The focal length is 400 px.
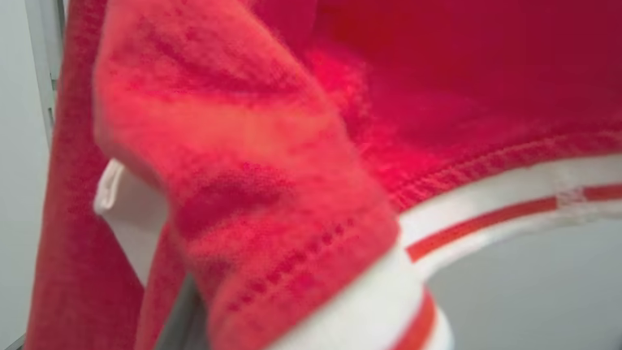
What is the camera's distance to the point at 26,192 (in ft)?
1.94

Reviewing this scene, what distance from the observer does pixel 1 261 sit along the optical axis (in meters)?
0.57

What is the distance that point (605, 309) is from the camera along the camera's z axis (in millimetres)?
633

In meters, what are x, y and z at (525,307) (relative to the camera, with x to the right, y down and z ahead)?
(0.317, 0.197, 0.659)

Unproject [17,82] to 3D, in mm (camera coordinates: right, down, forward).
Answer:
(-449, -141, 535)

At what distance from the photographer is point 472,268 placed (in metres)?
0.66

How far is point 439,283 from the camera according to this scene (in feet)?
2.22

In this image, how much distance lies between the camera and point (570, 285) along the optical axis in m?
0.63

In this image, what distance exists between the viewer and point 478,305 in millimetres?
675

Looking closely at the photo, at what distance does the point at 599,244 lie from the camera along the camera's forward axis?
60.4 cm

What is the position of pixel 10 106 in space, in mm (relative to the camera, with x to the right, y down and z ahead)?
(-456, -102, 532)

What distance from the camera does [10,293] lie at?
0.60 metres
